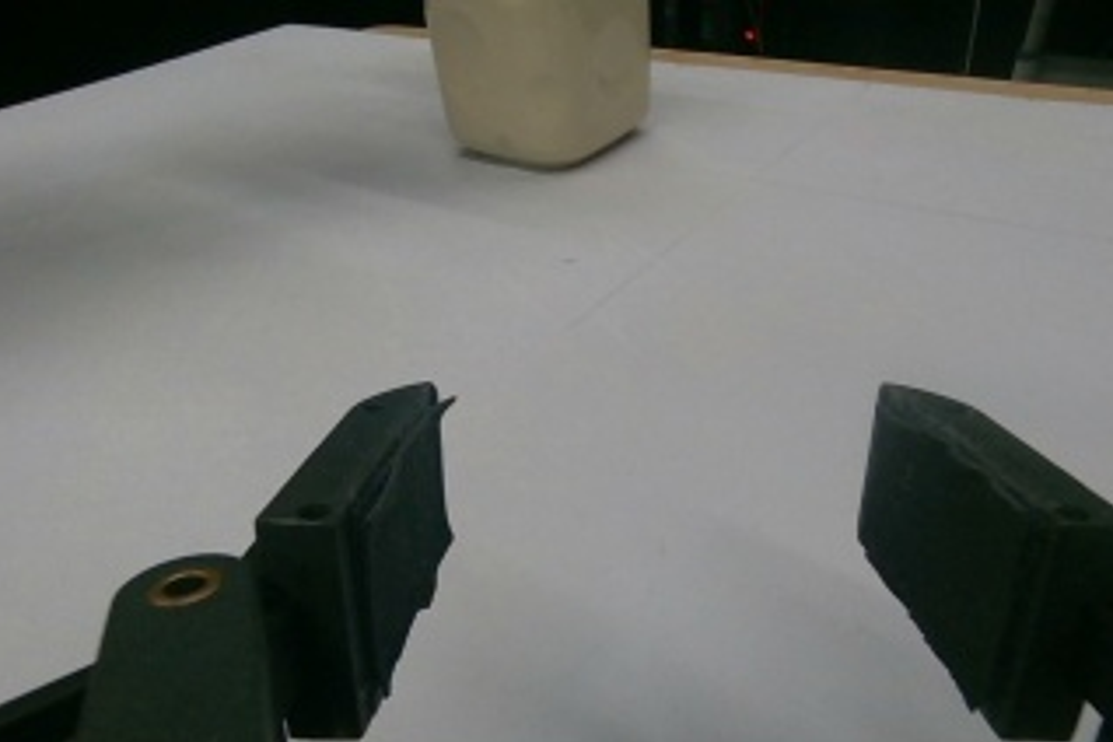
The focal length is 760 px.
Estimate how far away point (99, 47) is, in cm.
66.6
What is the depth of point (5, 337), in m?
0.263
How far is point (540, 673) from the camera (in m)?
0.147
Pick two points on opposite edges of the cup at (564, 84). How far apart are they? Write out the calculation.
Actual span ≈ 9.6 cm
Endpoints: (439, 84), (649, 84)
Apparent span = 649 - 439 = 210 px
